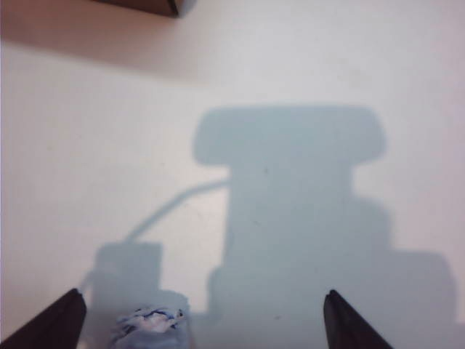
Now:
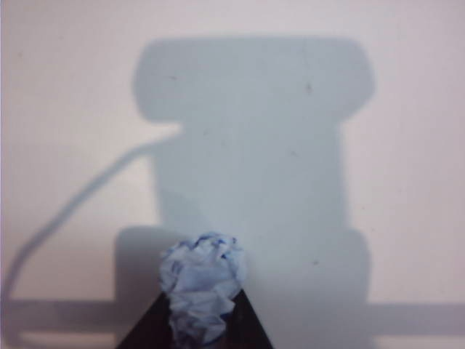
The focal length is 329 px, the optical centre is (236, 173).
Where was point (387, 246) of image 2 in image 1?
hidden
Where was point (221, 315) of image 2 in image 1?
moved
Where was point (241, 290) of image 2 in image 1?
on the gripper
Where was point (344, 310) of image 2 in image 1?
out of view
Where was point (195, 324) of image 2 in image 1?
out of view
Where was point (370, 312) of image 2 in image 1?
out of view
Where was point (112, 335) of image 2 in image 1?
out of view
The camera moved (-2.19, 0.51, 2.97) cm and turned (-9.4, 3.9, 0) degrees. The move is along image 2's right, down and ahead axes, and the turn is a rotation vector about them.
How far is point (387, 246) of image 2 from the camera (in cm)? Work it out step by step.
Same point in image 1: hidden, so can't triangulate
Estimated depth ≈ 12.5 cm
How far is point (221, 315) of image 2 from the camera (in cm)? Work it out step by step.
Same point in image 1: it moved, so can't triangulate
Estimated depth ≈ 9.1 cm
